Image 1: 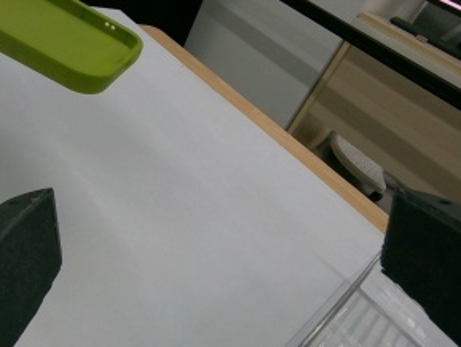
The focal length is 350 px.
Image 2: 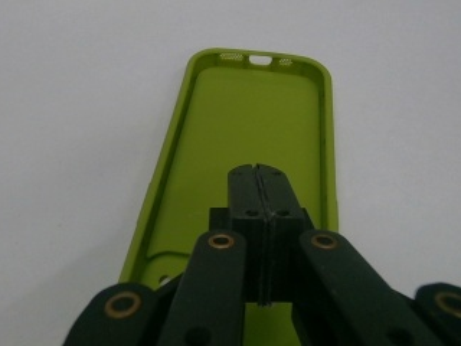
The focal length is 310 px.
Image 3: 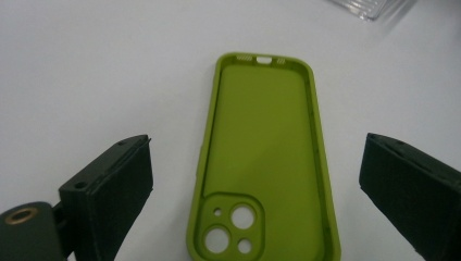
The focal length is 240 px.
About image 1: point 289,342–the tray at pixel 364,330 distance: 7.9 cm
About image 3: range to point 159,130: 16.1 cm
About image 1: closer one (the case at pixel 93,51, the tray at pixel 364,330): the case
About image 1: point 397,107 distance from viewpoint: 134.1 cm
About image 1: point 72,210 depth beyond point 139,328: 4.2 cm
